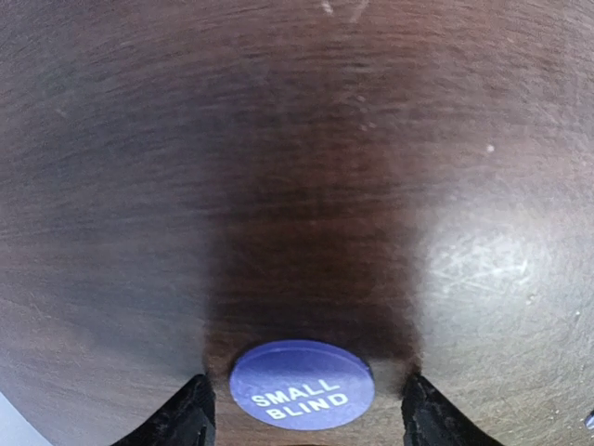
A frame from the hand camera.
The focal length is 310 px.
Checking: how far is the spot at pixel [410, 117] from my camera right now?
From the viewpoint of this photo, the spot at pixel [410, 117] is 5.8 cm away.
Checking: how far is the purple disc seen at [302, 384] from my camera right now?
From the viewpoint of this photo, the purple disc seen at [302, 384] is 8.8 cm away.
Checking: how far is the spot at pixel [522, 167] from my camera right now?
From the viewpoint of this photo, the spot at pixel [522, 167] is 6.0 cm away.
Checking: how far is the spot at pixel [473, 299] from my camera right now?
From the viewpoint of this photo, the spot at pixel [473, 299] is 7.6 cm away.
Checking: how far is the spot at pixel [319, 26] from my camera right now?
From the viewpoint of this photo, the spot at pixel [319, 26] is 5.1 cm away.
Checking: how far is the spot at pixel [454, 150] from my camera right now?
From the viewpoint of this photo, the spot at pixel [454, 150] is 6.0 cm away.
